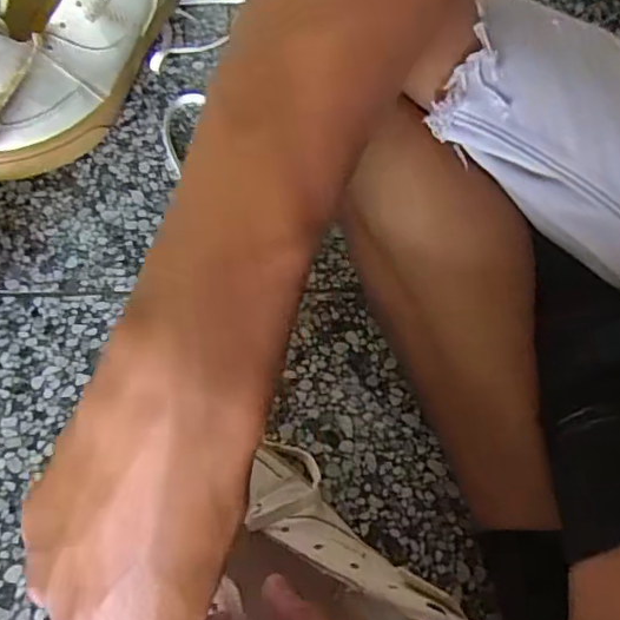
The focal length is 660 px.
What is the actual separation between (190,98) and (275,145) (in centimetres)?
35.8

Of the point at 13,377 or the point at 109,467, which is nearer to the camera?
the point at 109,467

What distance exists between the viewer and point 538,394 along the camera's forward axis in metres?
0.351

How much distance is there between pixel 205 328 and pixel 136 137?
36.8 cm

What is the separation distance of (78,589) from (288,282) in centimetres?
12.0

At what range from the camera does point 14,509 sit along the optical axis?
0.390m

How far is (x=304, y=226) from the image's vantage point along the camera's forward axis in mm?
213

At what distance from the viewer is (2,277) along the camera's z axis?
0.451m

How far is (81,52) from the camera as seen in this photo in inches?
18.63

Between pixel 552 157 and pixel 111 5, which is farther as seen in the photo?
pixel 111 5

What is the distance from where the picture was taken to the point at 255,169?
20.9 cm

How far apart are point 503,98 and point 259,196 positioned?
0.216 meters

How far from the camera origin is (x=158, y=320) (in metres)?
0.197

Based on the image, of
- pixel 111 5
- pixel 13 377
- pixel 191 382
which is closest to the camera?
pixel 191 382

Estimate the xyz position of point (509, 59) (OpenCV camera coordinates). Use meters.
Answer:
(0.111, -0.140, 0.371)

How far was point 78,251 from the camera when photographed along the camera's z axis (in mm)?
466

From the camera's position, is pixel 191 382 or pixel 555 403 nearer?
pixel 191 382

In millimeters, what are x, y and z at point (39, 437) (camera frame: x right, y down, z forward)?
(-169, 80, 408)

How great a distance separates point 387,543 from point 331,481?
4.8 cm

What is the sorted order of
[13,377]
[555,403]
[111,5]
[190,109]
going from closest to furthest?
[555,403]
[13,377]
[111,5]
[190,109]

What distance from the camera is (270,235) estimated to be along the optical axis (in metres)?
0.208

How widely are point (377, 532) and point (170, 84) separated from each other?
38.8 cm

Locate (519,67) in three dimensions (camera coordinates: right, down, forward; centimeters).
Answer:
(11.6, -13.5, 36.9)
